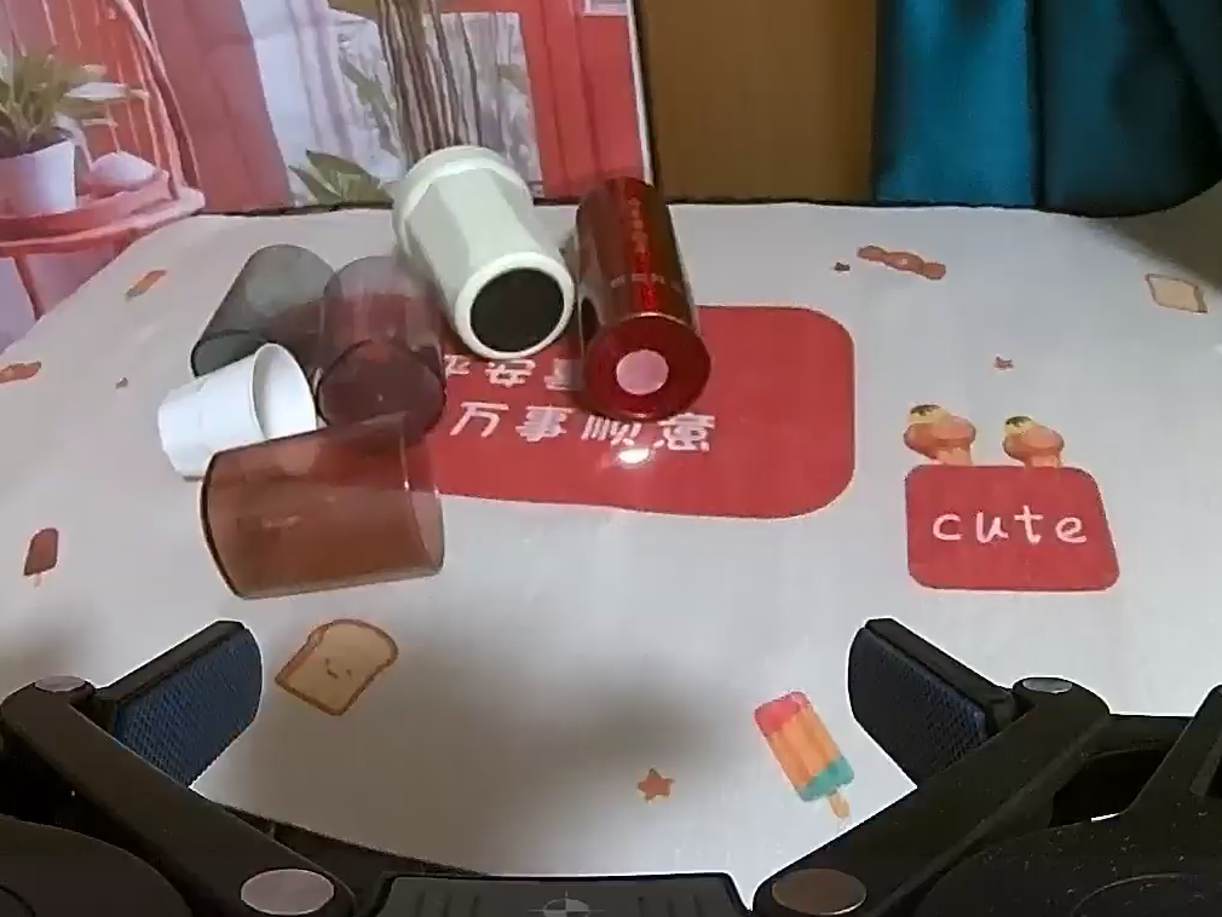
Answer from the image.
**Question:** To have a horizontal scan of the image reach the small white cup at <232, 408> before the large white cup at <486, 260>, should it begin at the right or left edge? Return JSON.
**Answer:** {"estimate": "left"}

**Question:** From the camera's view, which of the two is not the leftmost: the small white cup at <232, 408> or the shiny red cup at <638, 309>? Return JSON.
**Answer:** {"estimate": "the shiny red cup"}

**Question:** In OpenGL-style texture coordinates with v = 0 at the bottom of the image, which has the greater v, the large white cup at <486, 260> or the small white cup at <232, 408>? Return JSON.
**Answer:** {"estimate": "the large white cup"}

